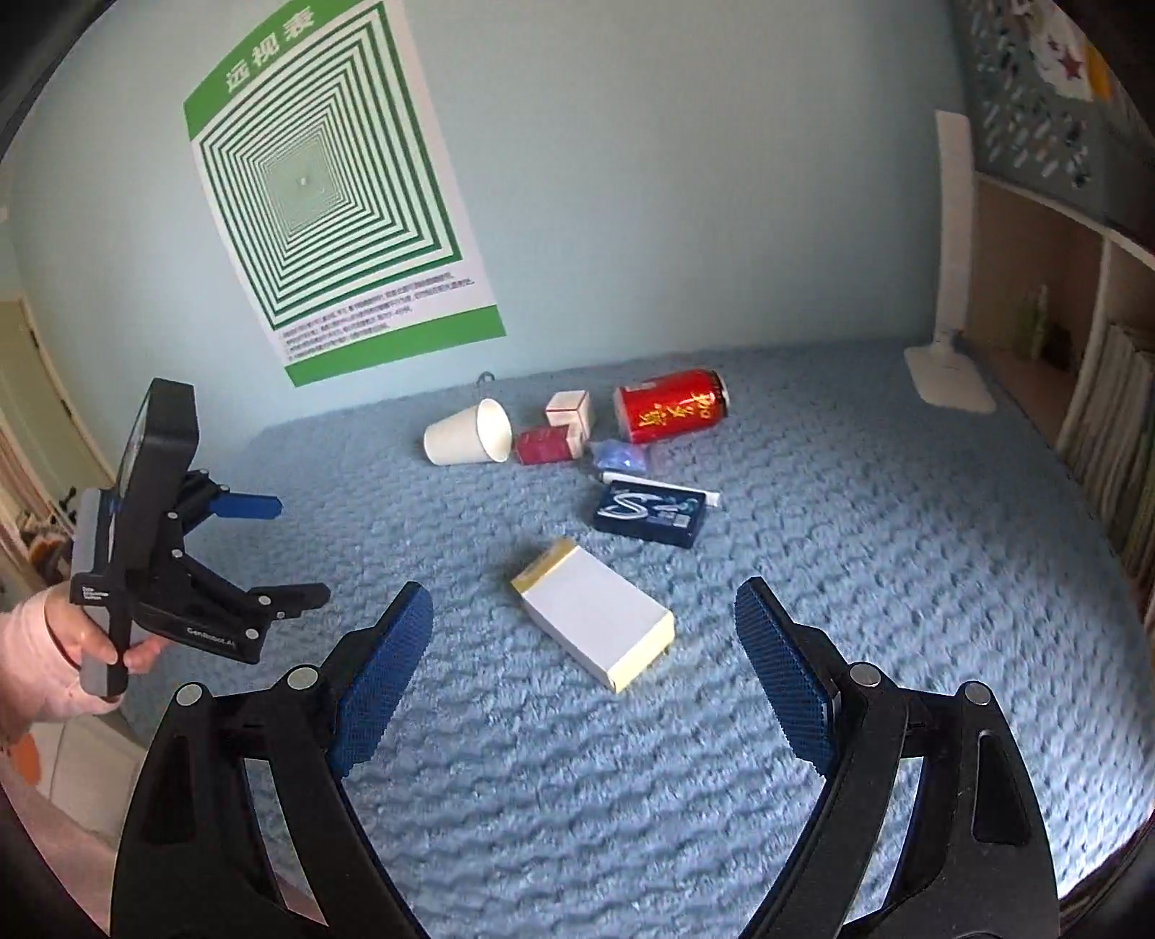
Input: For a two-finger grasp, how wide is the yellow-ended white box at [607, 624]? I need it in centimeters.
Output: 6.3 cm.
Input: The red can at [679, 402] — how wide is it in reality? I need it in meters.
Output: 0.061 m.
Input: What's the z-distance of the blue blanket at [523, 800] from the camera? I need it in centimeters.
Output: 22.8 cm.
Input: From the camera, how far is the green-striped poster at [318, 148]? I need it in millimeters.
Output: 433 mm.
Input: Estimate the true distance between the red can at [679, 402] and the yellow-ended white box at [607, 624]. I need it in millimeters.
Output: 236 mm.
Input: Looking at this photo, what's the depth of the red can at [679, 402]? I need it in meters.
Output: 0.426 m.
